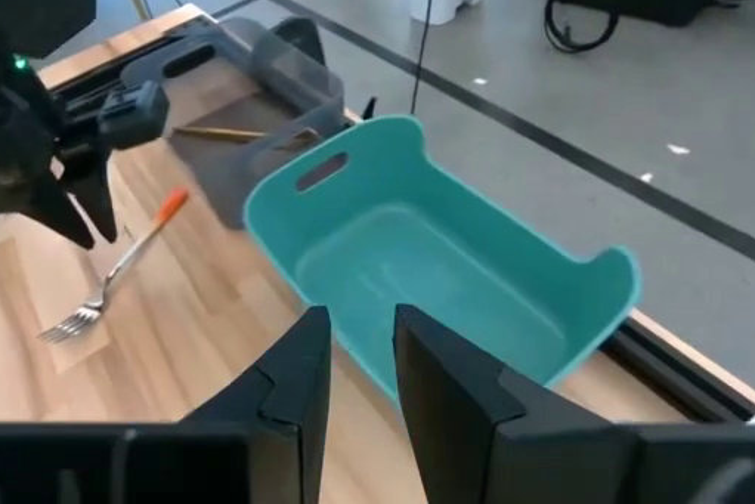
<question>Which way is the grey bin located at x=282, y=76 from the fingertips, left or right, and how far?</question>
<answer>Left 51mm</answer>
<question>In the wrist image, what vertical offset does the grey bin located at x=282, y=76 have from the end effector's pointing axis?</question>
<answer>Up 41mm</answer>
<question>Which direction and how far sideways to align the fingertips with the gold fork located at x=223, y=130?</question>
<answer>Left 110mm</answer>
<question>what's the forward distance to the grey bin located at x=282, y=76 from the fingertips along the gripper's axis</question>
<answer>~420mm</answer>
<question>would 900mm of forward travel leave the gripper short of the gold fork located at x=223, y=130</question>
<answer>No</answer>
